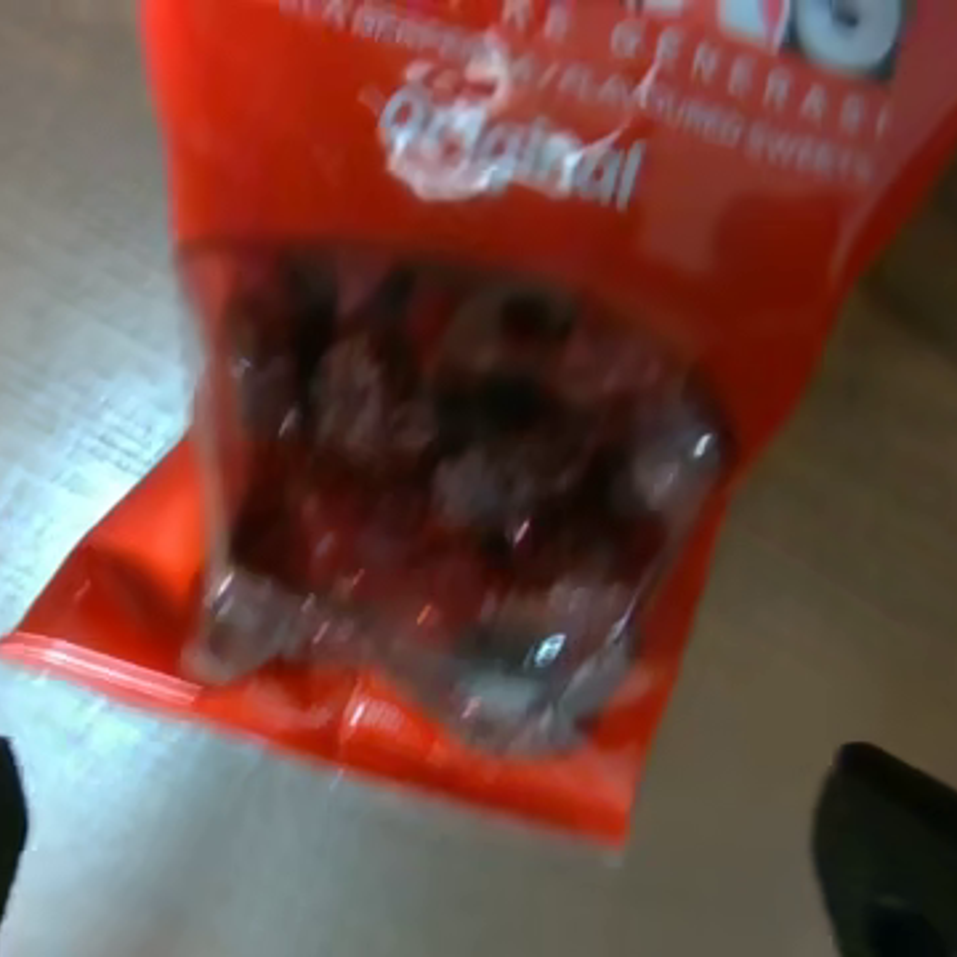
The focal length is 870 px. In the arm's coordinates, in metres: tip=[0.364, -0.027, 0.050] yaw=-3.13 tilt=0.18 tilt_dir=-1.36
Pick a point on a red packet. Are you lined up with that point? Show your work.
Red packet: at (362, 572)
Going straight down, the gripper lands at: (421, 575)
Error right in the image ≈ -0.007 m
Error up in the image ≈ 0.015 m
Image right, in the arm's axes = (cos(yaw), sin(yaw)) = (cos(-3.13), sin(-3.13)) = (-1.000, -0.012)
Image up, in the arm's axes = (-sin(yaw), cos(yaw)) = (0.012, -1.000)
Move = error right * image right + error up * image up = -0.007 * (-1.000, -0.012) + 0.015 * (0.012, -1.000) = (0.007, -0.015) m
Goal = tip + move = (0.364, -0.027) + (0.007, -0.015) = (0.371, -0.042) m
Distance to move = sqrt(0.007^2 + (-0.015)^2) = 0.017 m
Lined up (within 0.02 m)? 0.017 < 0.02, so yes
